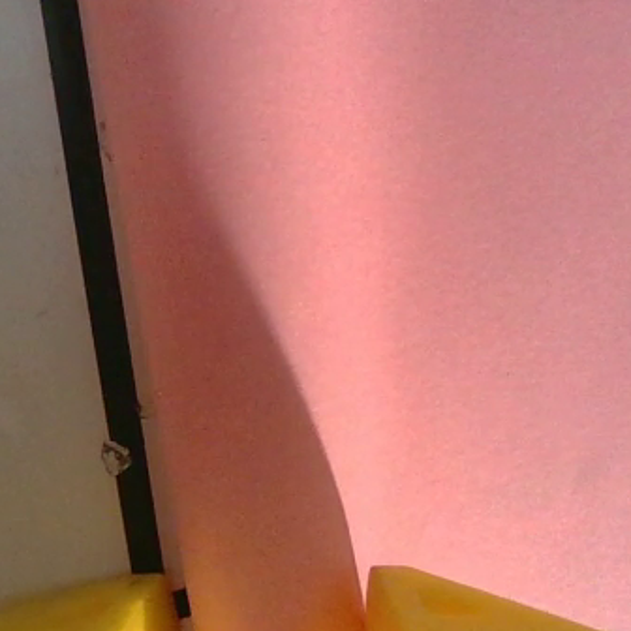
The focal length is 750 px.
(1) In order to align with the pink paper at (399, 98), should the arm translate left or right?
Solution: right
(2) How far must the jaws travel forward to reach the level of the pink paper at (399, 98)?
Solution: 29 millimetres
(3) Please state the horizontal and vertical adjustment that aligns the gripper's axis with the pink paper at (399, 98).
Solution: right: 18 millimetres, up: 57 millimetres
